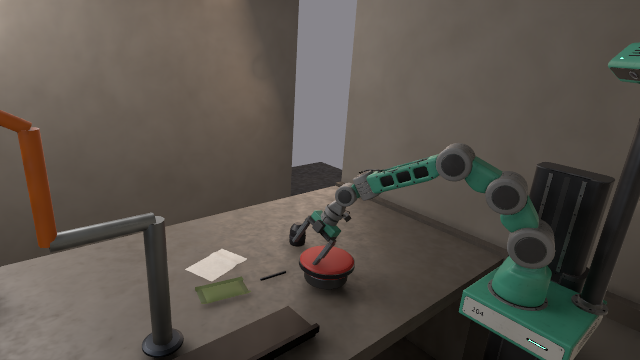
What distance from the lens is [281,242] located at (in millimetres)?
1748

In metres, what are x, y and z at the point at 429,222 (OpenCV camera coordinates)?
(0.565, 0.219, 2.016)

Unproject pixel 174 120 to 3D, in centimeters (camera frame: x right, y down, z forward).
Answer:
(-109.8, -44.9, 295.2)

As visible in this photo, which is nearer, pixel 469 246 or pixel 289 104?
pixel 469 246

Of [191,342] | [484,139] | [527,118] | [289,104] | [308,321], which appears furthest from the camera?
[289,104]

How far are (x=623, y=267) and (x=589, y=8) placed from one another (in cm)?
95.7

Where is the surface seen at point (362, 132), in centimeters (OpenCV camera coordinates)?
(25.3, -28.3, 233.0)

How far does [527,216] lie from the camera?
3.435 feet

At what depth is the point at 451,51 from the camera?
5.985 ft

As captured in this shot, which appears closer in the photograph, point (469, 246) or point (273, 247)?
point (273, 247)

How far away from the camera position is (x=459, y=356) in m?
2.075

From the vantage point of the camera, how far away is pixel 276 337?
3.758ft

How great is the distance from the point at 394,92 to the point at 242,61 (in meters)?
1.570

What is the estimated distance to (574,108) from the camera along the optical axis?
4.890 ft

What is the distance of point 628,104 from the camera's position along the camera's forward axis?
53.78 inches

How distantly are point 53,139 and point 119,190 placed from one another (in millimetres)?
541

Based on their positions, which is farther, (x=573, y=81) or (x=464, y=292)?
(x=573, y=81)

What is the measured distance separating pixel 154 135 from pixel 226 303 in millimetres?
1958

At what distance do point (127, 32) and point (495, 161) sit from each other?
2.388 metres

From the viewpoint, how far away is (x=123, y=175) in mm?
2821

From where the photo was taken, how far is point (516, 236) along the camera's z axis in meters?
1.061

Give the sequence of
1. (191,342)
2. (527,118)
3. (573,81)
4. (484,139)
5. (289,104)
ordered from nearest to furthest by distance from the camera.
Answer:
(191,342) < (573,81) < (527,118) < (484,139) < (289,104)

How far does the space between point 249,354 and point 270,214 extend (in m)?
0.998
